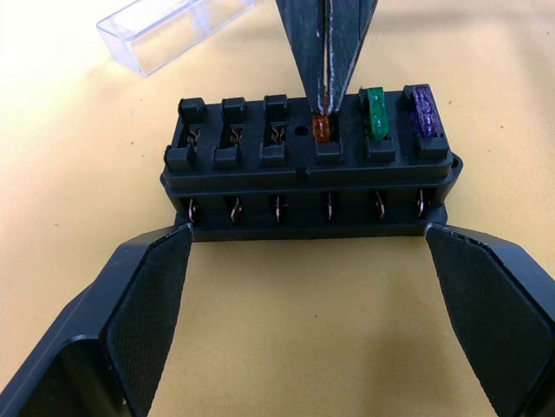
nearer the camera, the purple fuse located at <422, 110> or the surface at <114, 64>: purple fuse located at <422, 110>
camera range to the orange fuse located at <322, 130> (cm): 10.3
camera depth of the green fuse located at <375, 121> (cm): 10.0
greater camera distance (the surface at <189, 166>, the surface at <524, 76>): surface at <524, 76>
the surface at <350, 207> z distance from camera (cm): 11.4
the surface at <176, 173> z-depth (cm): 10.8
